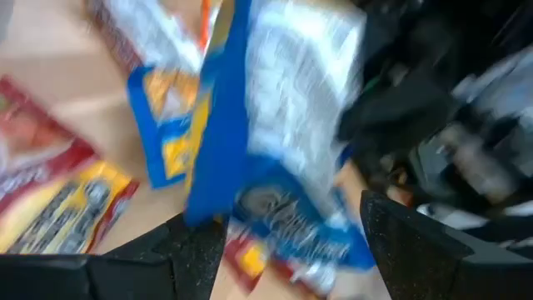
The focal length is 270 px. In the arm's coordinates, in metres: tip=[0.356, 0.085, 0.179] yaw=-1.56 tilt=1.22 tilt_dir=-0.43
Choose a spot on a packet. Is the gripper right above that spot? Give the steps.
Packet: pixel (275, 142)
Going straight down, the gripper lands at: (103, 275)
Offset right in the picture: about -0.029 m, ignoring height (the point only appears right of the landing spot because of the viewpoint)
Offset up in the picture: about 0.003 m
Picture right, in the arm's axes = (cos(yaw), sin(yaw)) = (cos(-1.56), sin(-1.56)) = (0.011, -1.000)
Picture up, in the arm's axes = (-sin(yaw), cos(yaw)) = (1.000, 0.011)
Move = offset right * picture right + offset up * picture up = -0.029 * (0.011, -1.000) + 0.003 * (1.000, 0.011) = (0.003, 0.029) m
Goal = tip + move = (0.356, 0.085) + (0.003, 0.029) = (0.359, 0.114) m
Distance to move = sqrt(0.003^2 + 0.029^2) = 0.029 m
Lined up (within 0.02 m)? 0.029 >= 0.02, so no
